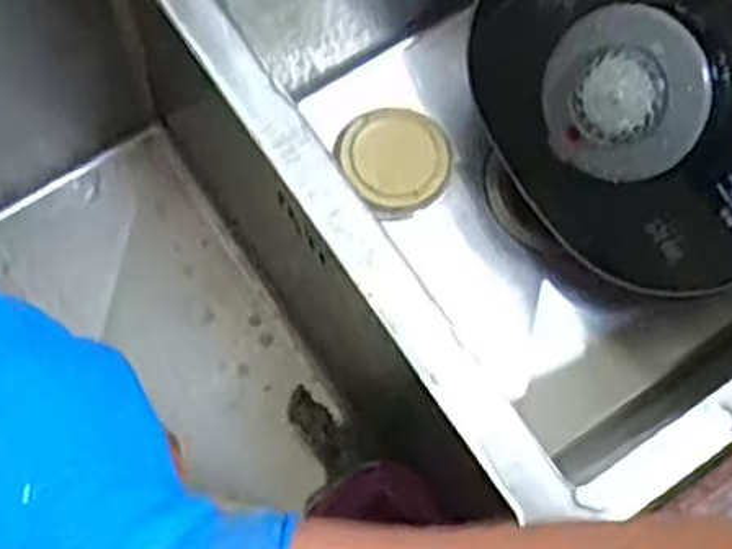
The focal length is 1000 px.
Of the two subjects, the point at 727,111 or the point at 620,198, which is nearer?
the point at 727,111

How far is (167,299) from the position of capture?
69.1cm

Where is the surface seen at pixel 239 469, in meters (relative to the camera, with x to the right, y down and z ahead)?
(-0.081, 0.125, 0.640)

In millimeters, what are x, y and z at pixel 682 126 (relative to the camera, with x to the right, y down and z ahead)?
(180, -84, 570)

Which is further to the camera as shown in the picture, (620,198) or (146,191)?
(146,191)

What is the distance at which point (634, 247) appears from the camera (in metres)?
0.638

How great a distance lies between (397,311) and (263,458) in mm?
208

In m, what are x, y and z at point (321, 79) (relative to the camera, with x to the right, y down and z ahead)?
(-0.032, -0.141, 0.721)

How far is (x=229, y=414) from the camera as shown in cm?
66.0

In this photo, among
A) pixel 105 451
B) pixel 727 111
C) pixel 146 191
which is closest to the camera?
pixel 105 451

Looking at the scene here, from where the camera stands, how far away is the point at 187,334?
0.683 m

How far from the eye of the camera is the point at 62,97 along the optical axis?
698 mm

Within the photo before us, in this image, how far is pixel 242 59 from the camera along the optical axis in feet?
1.696

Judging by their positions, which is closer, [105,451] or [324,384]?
[105,451]

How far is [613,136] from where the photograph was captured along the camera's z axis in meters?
0.587

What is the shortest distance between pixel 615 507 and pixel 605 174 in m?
0.220

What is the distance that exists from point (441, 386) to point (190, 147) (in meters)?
0.322

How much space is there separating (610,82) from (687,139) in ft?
0.180

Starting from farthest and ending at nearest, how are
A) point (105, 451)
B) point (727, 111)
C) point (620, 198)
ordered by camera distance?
point (620, 198) → point (727, 111) → point (105, 451)

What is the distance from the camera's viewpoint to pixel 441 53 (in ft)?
2.431

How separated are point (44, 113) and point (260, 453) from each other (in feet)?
0.912

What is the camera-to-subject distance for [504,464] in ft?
1.514

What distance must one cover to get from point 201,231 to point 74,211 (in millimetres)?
94
